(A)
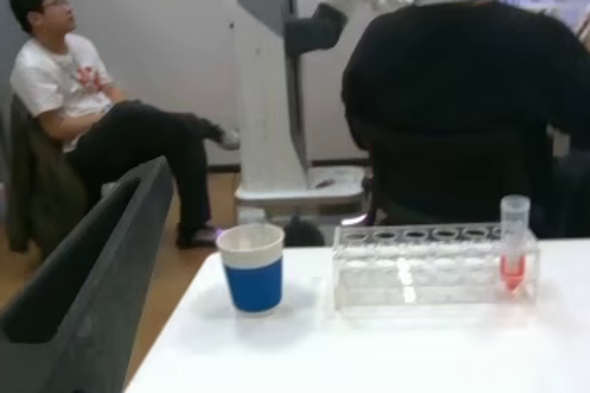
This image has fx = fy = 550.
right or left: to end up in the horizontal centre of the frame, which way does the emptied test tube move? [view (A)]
left
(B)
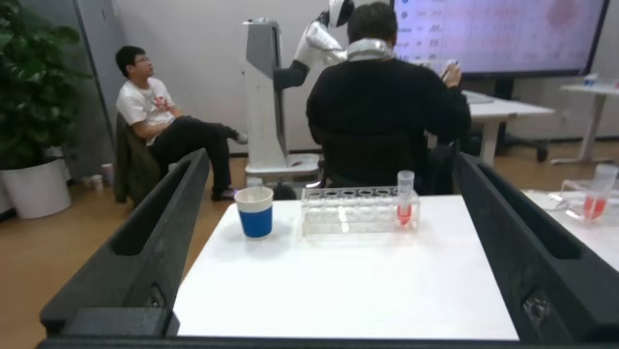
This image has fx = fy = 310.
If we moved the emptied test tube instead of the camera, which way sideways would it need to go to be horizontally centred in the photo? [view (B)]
left
